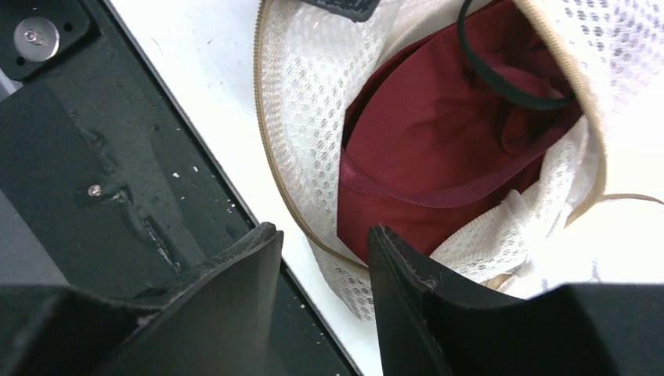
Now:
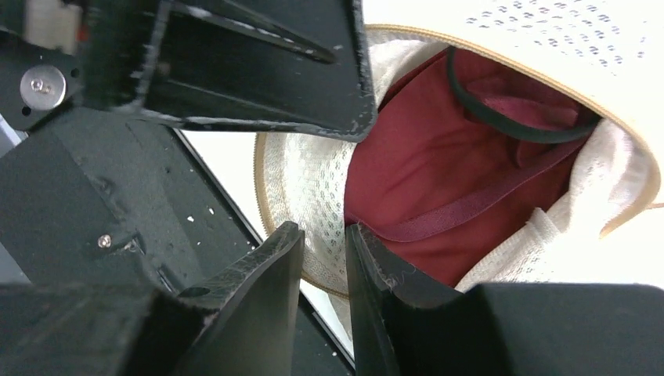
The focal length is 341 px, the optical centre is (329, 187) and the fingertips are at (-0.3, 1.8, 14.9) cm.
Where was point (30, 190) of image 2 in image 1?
[24, 138]
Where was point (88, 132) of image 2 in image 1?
[81, 86]
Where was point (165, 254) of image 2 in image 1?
[151, 207]
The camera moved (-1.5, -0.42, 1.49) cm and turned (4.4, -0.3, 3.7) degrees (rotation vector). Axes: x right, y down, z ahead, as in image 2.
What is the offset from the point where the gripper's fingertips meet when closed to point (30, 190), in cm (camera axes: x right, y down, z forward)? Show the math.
Match in image 1: (24, 138)
Lens distortion: small
Corrected for the turn = (24, 138) rotated by (-4.4, 0.3, -3.7) degrees = (27, 184)
Parallax in y = 184 − 190 = -6 px, too small to triangulate
Estimated depth ≈ 22.4 cm
Right of the camera ≈ -20.0 cm
Down from the camera ≈ 0.2 cm
From the fingertips = (right, down, depth) − fingertips = (-20.0, 0.2, 22.4) − (-0.3, 1.8, 14.9) = (-19.7, -1.6, 7.5) cm
Between the fingers? no
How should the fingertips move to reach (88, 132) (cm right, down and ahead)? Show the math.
Match in image 1: (81, 86)
Lens distortion: small
Corrected for the turn = (81, 86) rotated by (-4.4, 0.3, -3.7) degrees = (83, 130)
Parallax in x = 83 − 88 = -5 px, too small to triangulate
Estimated depth ≈ 22.5 cm
Right of the camera ≈ -16.1 cm
Down from the camera ≈ -3.7 cm
From the fingertips = (right, down, depth) − fingertips = (-16.1, -3.7, 22.5) − (-0.3, 1.8, 14.9) = (-15.8, -5.5, 7.6) cm
Between the fingers? no
